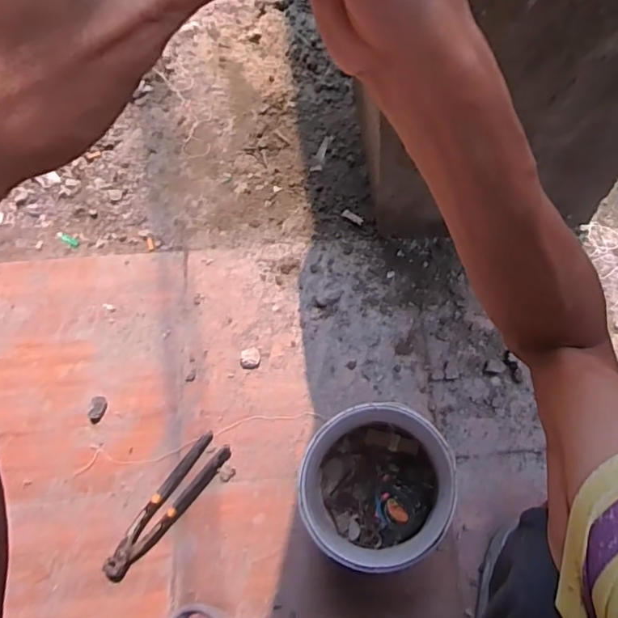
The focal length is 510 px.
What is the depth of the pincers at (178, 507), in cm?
74.0
